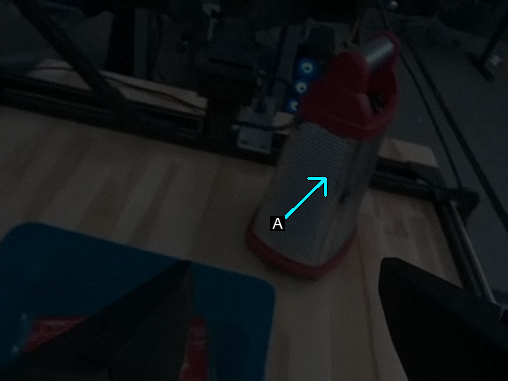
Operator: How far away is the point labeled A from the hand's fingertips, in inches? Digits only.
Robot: 12.0
